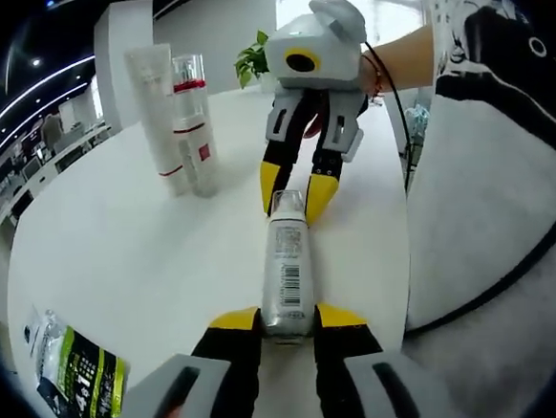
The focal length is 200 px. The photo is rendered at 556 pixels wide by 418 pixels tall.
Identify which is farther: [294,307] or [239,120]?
[239,120]

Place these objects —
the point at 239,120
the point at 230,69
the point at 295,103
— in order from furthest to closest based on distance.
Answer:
the point at 230,69
the point at 239,120
the point at 295,103

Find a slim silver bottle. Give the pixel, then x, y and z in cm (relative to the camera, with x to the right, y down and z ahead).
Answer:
(287,269), at (0.5, 3.6, 11.6)

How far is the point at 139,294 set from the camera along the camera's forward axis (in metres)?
0.13

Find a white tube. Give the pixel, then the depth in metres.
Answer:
(154, 116), 0.165 metres

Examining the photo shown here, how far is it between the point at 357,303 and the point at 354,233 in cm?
6.8

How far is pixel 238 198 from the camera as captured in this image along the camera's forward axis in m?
0.22

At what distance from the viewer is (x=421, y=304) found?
0.326ft

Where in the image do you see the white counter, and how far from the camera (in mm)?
(120, 260), 153 mm

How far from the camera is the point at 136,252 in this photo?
0.16 meters

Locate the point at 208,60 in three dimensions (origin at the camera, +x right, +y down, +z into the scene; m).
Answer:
(-0.964, -2.051, 2.113)

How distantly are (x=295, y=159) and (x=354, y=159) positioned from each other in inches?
5.42

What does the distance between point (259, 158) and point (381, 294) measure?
0.24 meters

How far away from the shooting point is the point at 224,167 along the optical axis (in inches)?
11.01

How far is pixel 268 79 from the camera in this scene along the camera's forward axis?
0.91 m

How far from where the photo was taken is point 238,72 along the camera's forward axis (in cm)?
94.4

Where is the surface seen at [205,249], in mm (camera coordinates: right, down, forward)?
(-63, 35, 166)

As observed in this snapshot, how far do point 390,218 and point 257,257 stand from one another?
0.14 m

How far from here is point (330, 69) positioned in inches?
4.94

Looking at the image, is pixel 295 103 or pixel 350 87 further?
pixel 295 103
